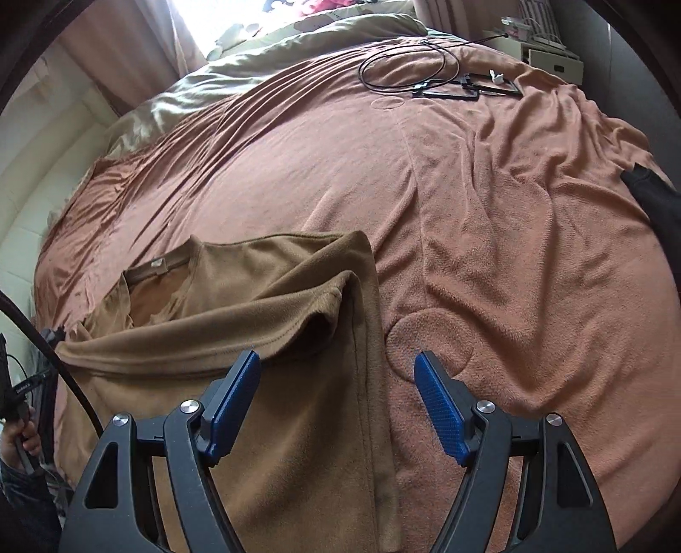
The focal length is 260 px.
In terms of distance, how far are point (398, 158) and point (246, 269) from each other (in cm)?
19.1

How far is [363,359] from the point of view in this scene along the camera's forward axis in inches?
6.60

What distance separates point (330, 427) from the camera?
15.0 cm

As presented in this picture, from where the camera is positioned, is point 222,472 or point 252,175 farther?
point 252,175

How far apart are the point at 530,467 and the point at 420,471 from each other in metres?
0.09

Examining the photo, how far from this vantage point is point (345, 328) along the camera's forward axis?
6.96 inches

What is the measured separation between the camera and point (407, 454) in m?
0.14

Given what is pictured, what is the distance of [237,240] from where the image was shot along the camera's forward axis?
280 mm

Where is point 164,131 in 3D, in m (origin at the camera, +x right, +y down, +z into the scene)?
(-0.587, -0.526, 0.654)

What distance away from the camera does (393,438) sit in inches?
5.78

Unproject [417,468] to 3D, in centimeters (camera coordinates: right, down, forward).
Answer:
(4.5, 10.5, 13.2)

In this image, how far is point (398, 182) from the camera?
244mm

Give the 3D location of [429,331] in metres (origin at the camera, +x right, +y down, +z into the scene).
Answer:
(0.058, 0.027, 0.174)

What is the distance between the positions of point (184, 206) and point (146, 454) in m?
0.42

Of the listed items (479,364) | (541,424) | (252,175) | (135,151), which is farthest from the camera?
(135,151)

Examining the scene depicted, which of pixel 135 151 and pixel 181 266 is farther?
pixel 135 151

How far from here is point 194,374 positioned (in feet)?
0.63

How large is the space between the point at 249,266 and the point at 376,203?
127 mm

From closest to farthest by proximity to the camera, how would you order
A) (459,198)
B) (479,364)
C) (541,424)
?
(541,424) < (479,364) < (459,198)

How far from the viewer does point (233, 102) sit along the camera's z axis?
20.09 inches

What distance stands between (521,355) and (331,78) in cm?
55.2

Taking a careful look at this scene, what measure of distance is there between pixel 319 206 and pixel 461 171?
0.14 m

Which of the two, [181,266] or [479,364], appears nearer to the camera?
[479,364]
